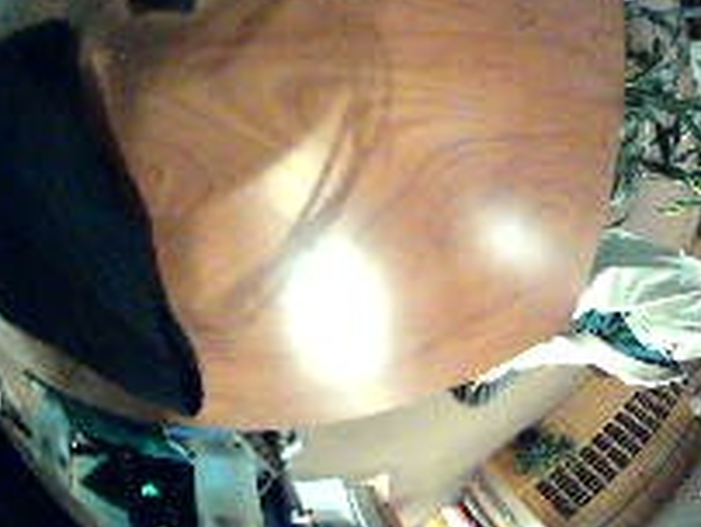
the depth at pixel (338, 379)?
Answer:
About 229 millimetres
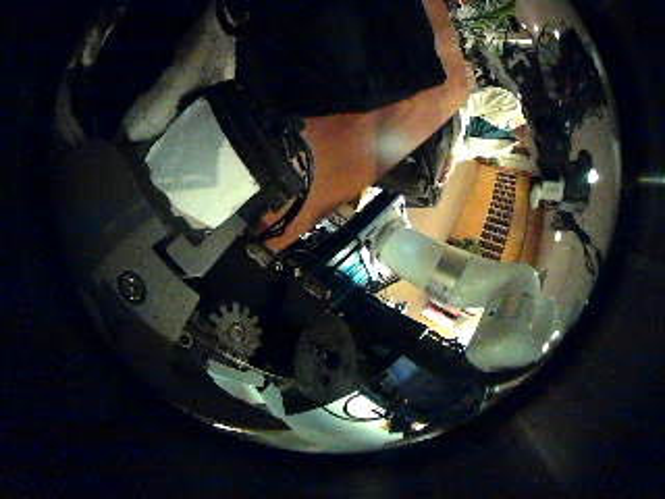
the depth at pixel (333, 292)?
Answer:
About 248 millimetres
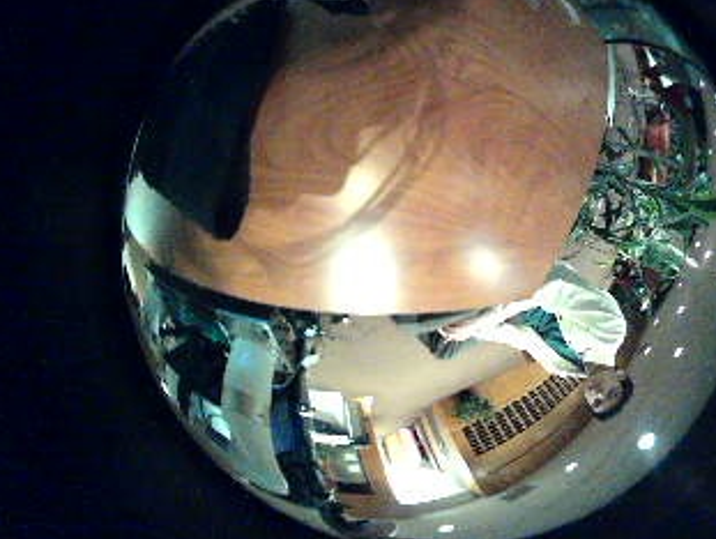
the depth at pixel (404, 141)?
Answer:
About 104 millimetres
